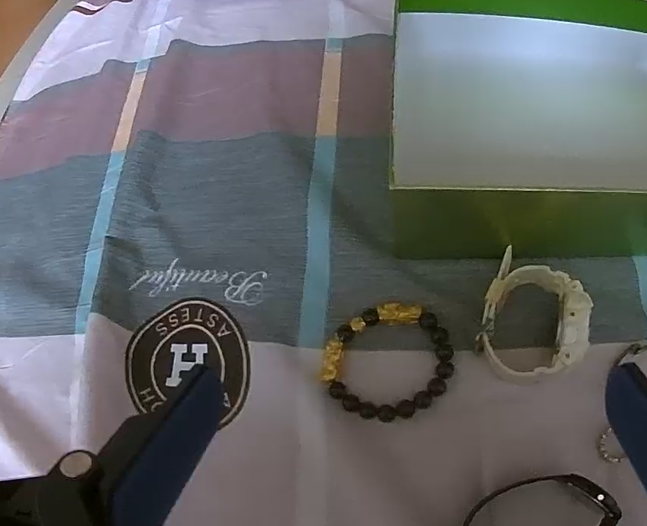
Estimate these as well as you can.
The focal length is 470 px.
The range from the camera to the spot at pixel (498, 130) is 31 cm.
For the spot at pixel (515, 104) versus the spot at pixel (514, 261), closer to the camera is the spot at pixel (514, 261).
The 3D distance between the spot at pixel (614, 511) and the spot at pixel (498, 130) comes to 26 cm.
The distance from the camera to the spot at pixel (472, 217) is 23 cm.
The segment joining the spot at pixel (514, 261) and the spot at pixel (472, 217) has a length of 6 cm.
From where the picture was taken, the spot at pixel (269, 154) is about 33 cm away.
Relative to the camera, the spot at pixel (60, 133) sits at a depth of 38 cm.
